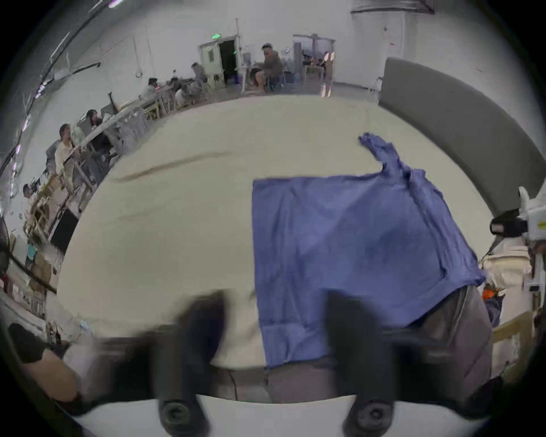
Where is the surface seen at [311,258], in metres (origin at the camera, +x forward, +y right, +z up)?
(0.271, 0.067, -0.069)

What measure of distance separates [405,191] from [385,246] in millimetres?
217

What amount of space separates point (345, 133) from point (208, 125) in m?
0.646

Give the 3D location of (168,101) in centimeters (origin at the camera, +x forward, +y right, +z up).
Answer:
(317.2, -298.4, 335.1)

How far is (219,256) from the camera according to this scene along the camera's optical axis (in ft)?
0.935

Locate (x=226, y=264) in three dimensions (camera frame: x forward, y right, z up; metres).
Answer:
(0.275, -0.084, -0.082)

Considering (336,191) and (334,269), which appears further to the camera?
(336,191)

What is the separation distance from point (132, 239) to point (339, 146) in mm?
692

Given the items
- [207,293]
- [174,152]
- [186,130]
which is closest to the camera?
[207,293]

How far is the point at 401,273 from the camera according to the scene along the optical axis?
0.772ft

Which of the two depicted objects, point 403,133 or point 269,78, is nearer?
point 403,133

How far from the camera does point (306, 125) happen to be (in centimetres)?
61.8

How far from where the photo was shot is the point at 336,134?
1.845 feet

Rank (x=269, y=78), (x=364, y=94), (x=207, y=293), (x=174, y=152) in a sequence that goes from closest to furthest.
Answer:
(x=207, y=293), (x=174, y=152), (x=269, y=78), (x=364, y=94)

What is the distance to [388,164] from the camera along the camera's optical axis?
0.426 metres

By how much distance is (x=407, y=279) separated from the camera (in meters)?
0.227

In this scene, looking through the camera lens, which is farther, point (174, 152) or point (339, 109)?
point (339, 109)

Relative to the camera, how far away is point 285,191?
14.48 inches

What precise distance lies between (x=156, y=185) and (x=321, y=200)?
0.491 metres

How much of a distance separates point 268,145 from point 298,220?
32.3cm

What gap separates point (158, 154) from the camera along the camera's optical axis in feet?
1.833

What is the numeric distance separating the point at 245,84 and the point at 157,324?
15.368 feet

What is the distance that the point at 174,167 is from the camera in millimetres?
472
